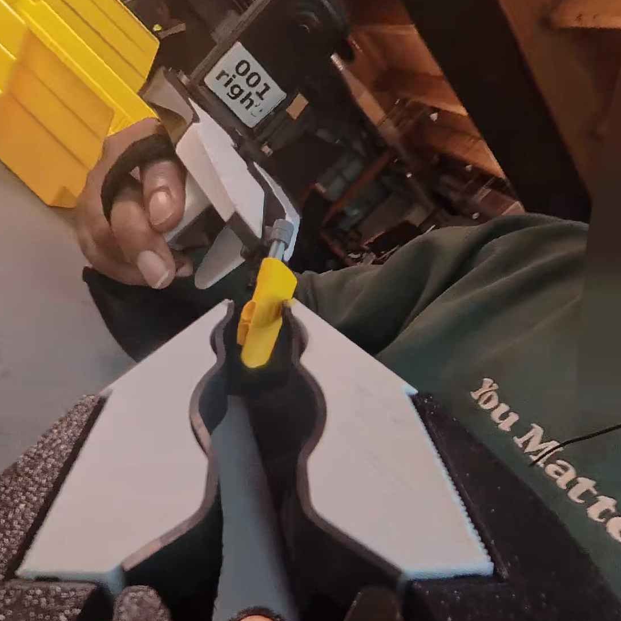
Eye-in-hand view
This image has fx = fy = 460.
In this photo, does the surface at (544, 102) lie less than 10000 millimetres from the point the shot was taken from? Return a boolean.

true

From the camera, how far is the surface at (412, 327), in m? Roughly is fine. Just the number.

0.33

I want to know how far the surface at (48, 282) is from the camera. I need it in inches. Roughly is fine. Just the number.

12

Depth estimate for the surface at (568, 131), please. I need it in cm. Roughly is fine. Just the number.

440

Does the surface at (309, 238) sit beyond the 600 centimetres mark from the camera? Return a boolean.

false

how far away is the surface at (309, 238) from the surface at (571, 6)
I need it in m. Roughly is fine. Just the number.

2.54

